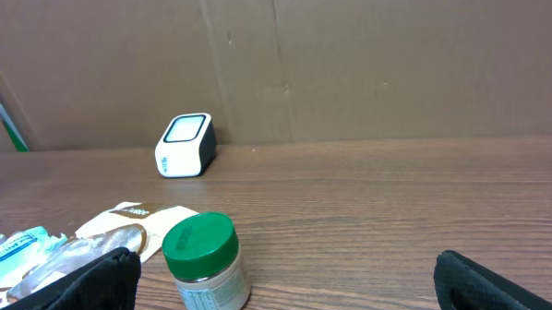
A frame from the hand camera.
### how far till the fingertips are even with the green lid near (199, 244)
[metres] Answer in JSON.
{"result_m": 0.134}

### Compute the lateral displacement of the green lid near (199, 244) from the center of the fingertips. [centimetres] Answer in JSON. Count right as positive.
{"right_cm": -8.3}

